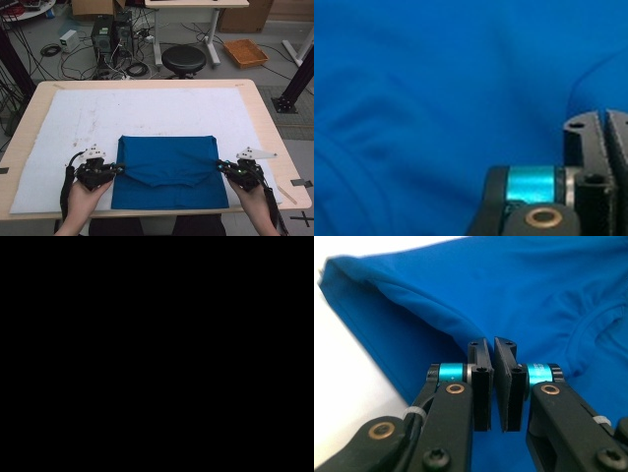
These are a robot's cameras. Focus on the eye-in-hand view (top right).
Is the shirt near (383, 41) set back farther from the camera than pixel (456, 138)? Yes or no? Yes
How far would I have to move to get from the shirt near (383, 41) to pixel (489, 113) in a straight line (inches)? The segment joining the shirt near (383, 41) and pixel (489, 113) has a length of 2.8 inches.
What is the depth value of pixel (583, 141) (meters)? The distance from the camera to pixel (583, 141) is 0.102 meters.
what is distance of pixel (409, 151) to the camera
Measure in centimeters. The range from the camera to pixel (409, 151) is 17.9 centimeters.
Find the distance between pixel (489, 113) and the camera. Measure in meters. From the viewpoint of this photo, pixel (489, 113) is 0.187 meters away.
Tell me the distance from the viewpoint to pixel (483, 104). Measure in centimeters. From the viewpoint of this photo, pixel (483, 104) is 19.0 centimeters away.
